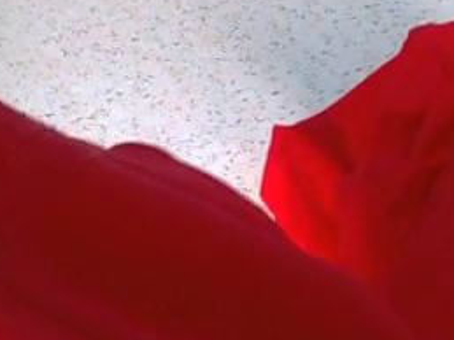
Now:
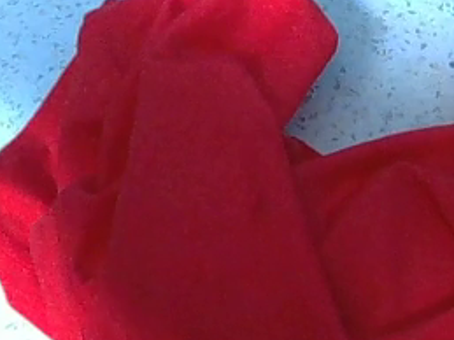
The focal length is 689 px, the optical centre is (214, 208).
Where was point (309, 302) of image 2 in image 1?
out of view
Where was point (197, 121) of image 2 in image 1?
out of view
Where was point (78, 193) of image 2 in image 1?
[393, 160]
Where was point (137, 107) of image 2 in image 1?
out of view
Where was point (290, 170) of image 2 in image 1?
out of view
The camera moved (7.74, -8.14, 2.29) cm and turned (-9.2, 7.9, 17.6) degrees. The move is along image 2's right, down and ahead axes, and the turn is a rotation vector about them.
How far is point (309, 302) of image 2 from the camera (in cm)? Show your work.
In image 1: out of view, so can't triangulate
Depth by eye ≈ 22.5 cm
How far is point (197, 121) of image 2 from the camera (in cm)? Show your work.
In image 1: out of view, so can't triangulate
Depth by eye ≈ 25.8 cm
